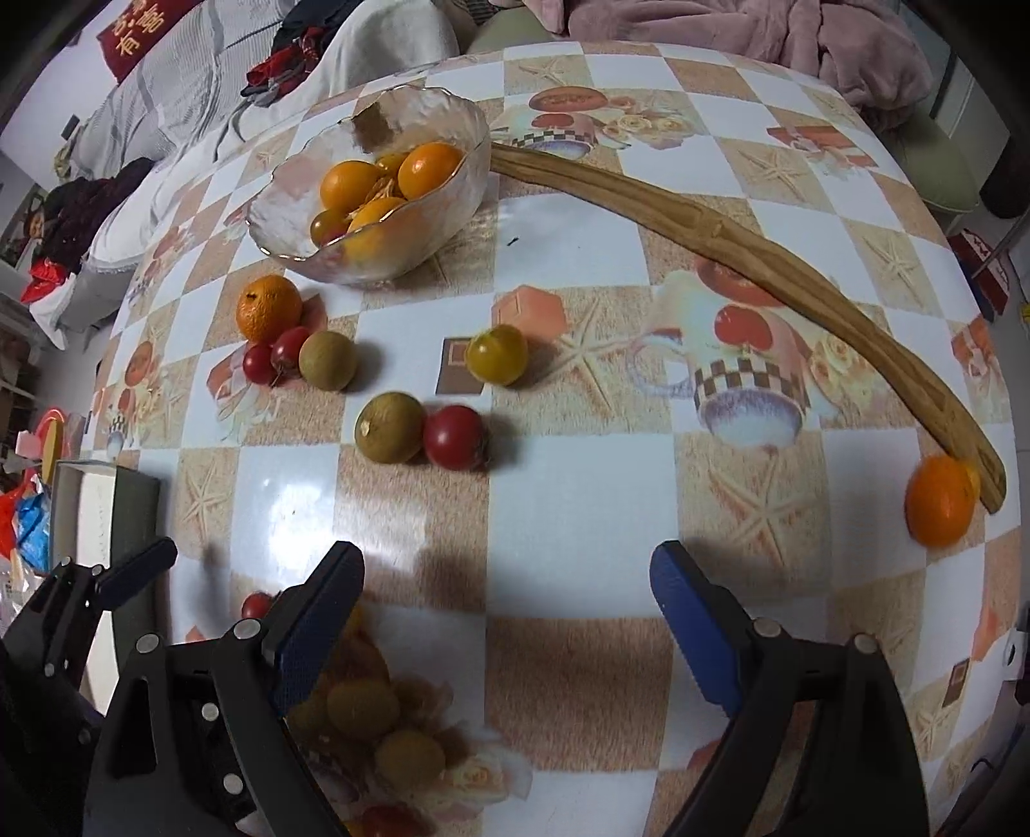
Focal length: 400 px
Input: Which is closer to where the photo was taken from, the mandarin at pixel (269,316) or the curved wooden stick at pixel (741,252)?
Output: the curved wooden stick
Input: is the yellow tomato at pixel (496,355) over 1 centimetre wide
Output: yes
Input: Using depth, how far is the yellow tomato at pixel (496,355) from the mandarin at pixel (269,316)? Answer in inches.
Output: about 5 inches
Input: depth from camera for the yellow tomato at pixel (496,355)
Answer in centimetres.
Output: about 13 centimetres
